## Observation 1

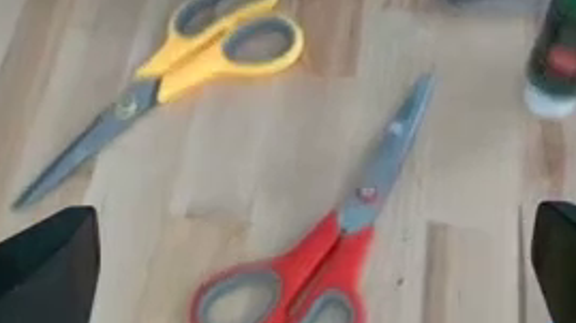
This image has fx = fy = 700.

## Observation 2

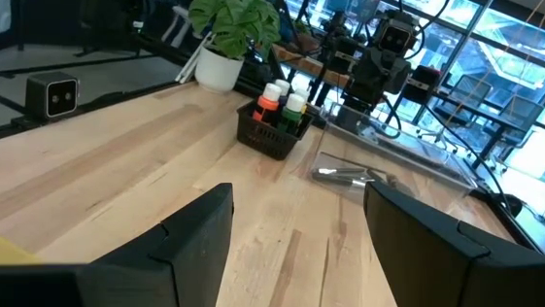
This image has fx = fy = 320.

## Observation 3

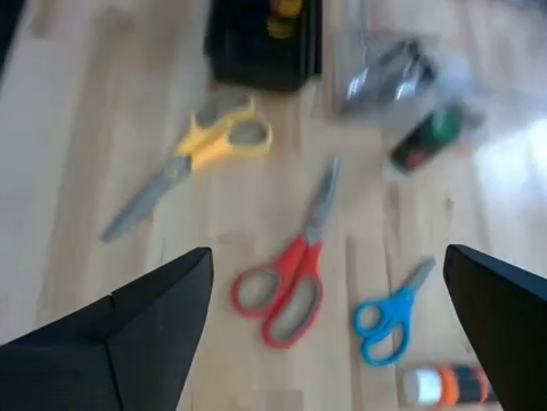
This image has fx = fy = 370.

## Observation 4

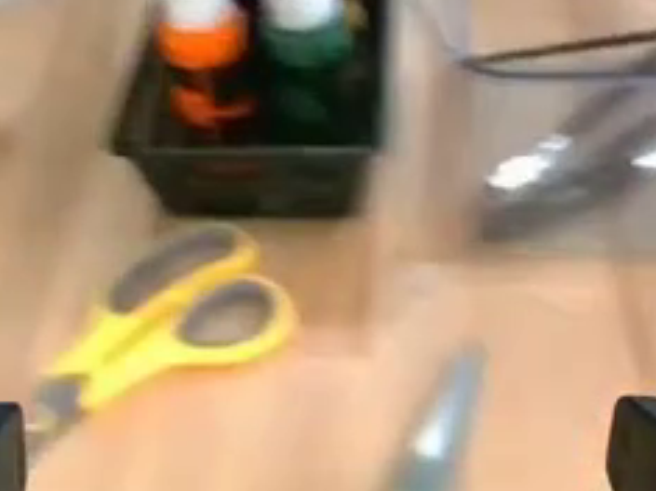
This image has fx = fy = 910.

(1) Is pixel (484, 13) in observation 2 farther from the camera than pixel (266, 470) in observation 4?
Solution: Yes
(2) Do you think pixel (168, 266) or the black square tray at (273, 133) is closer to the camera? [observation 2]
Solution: Pixel (168, 266)
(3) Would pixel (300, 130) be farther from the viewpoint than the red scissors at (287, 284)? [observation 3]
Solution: Yes
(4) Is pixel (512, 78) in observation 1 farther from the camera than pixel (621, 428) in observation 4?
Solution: Yes
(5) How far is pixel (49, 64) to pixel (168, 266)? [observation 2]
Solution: About 314.1cm
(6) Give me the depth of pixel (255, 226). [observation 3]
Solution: About 34.5cm
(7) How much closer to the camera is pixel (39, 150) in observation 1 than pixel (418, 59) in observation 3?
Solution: 6.7cm
